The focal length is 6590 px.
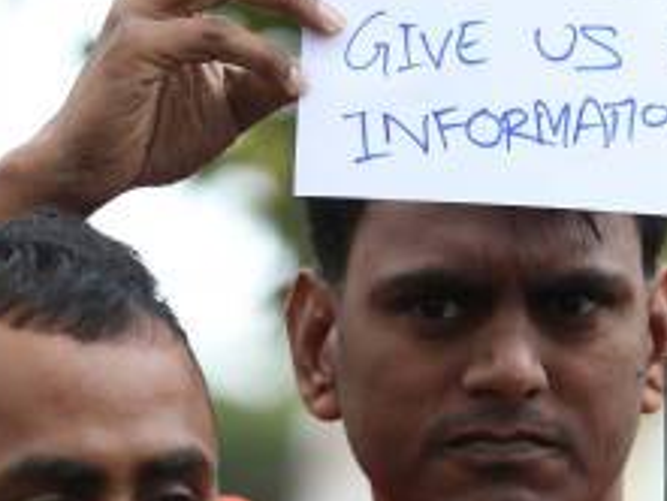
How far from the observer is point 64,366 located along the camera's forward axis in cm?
544

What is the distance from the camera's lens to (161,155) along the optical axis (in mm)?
6326

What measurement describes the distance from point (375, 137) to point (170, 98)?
45 cm

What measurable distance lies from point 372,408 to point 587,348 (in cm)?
21

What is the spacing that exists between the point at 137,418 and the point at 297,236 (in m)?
10.1

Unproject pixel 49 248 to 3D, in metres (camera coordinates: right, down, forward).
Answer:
(-0.25, 0.00, 5.70)

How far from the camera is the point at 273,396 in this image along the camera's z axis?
4518cm

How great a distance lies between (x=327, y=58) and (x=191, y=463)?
0.72m

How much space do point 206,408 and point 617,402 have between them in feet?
2.50

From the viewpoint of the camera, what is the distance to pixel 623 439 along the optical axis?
6241mm

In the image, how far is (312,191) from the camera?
19.4ft

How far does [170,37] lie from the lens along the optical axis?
5986mm

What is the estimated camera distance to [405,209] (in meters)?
6.30

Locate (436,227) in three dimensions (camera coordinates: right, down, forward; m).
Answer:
(0.10, -0.02, 6.22)

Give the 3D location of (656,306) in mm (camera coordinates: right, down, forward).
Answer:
(320, 55, 6521)

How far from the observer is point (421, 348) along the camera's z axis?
6.16 metres

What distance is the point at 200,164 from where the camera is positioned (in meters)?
6.42

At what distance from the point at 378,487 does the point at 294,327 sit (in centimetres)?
52
